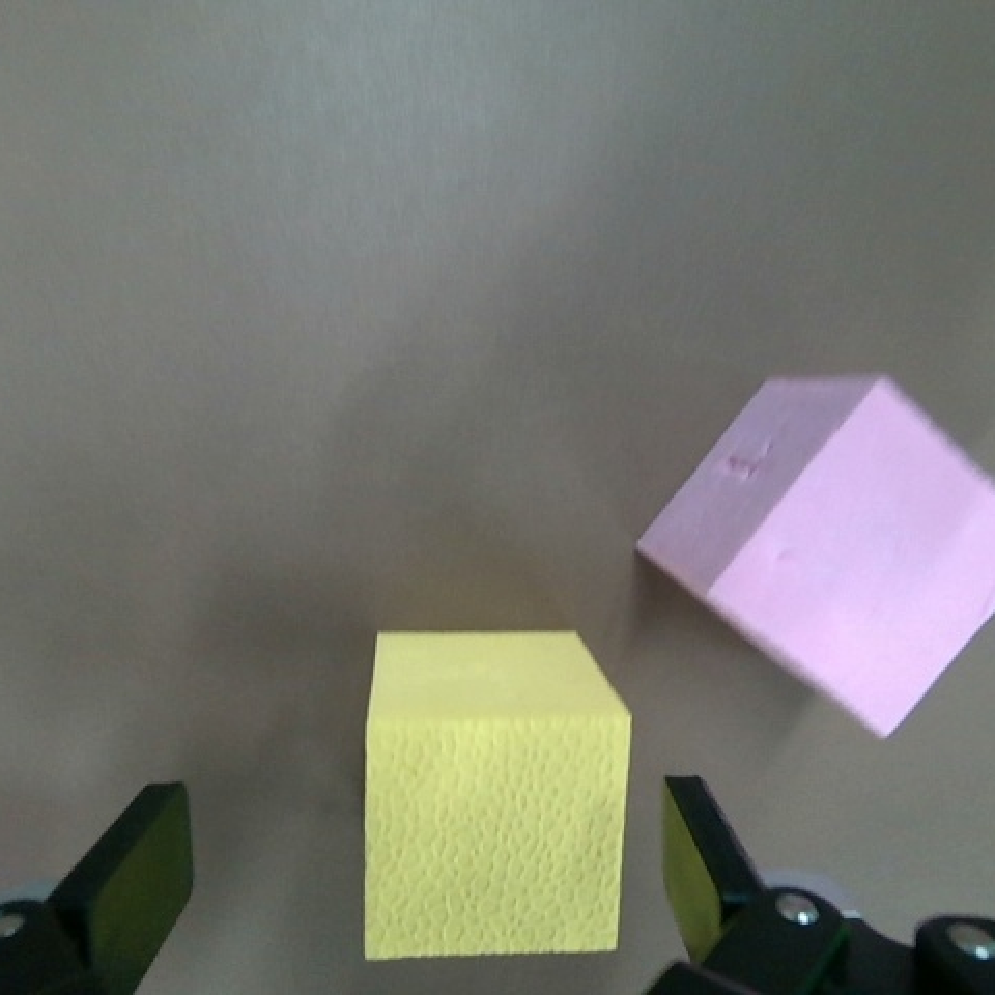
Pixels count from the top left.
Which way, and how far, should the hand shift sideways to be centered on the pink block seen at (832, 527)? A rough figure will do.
Right by 0.09 m.

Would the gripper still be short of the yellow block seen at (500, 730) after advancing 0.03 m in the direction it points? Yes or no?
No.

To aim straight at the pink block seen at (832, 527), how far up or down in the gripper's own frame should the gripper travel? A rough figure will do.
Up by 0.05 m.

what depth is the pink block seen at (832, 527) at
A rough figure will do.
Around 0.18 m.

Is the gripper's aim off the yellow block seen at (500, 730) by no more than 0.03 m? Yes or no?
Yes.

